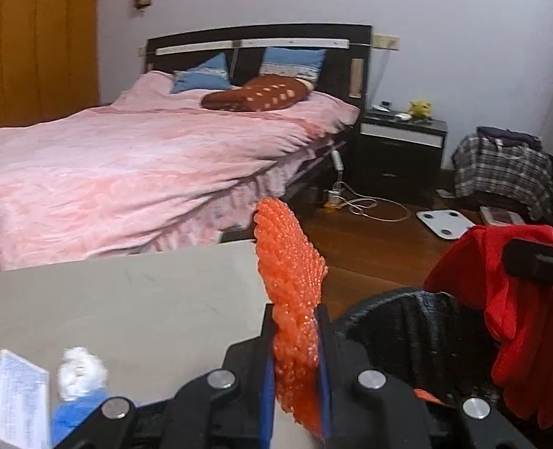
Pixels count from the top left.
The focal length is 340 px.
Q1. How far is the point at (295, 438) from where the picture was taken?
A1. Approx. 24.2 cm.

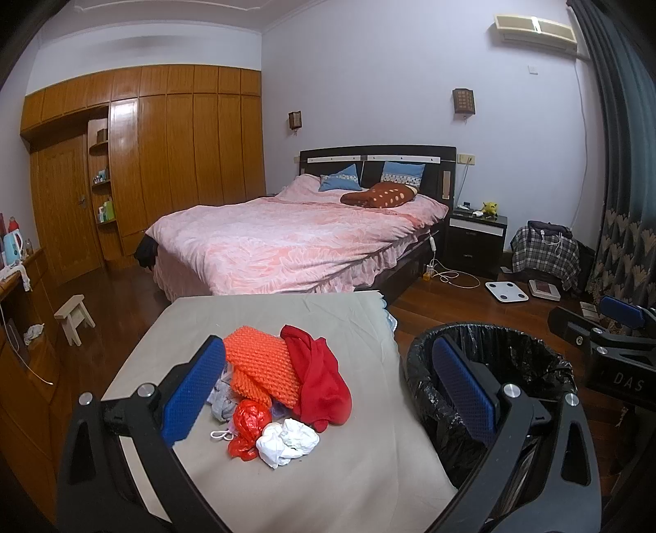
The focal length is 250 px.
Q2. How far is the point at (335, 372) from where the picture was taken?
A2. Approx. 37.8 cm.

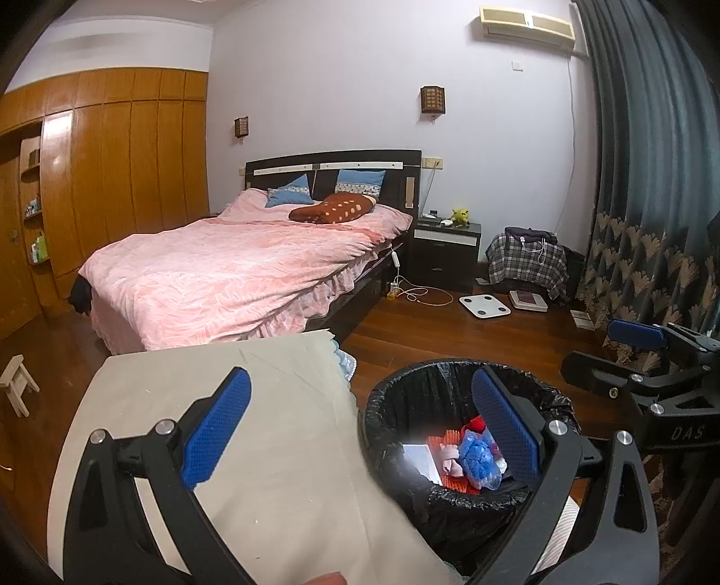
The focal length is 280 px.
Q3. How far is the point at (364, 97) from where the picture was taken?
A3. Approx. 202.1 cm.

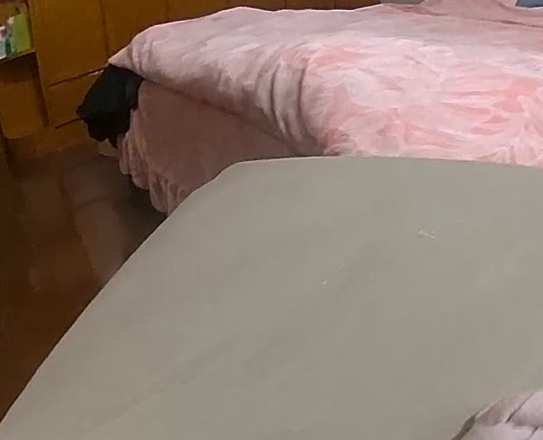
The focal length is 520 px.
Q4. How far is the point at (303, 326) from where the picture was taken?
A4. Approx. 26.4 cm.

